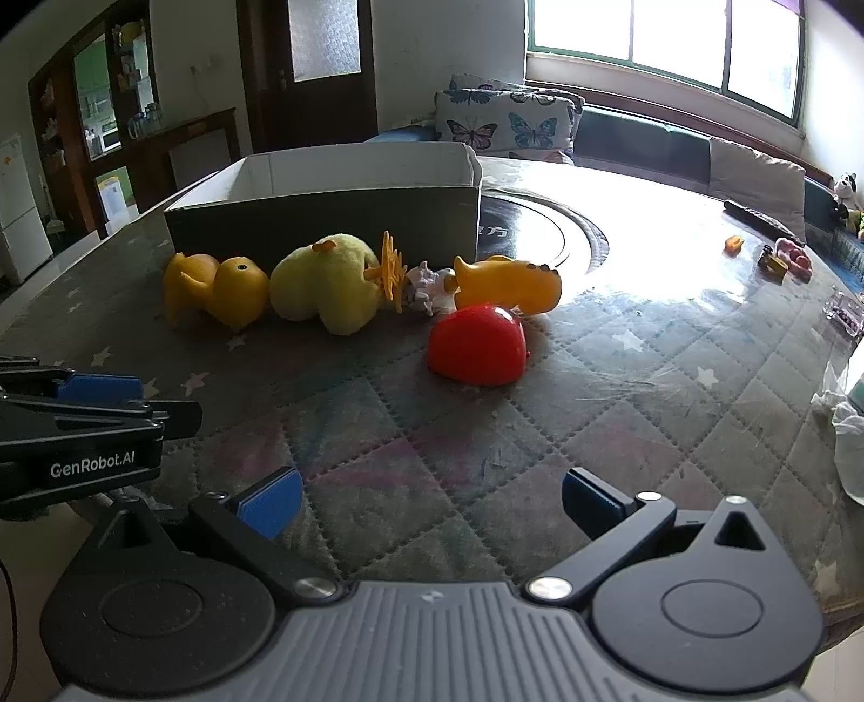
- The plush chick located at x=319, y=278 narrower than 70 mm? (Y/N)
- Y
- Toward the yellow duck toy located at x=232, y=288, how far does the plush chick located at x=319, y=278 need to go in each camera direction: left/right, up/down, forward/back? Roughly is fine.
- 64 mm to the left, 1 mm down and 6 mm forward
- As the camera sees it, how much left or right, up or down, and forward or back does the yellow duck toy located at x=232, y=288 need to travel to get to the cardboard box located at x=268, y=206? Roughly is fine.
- 3 mm to the right, 76 mm up and 41 mm forward
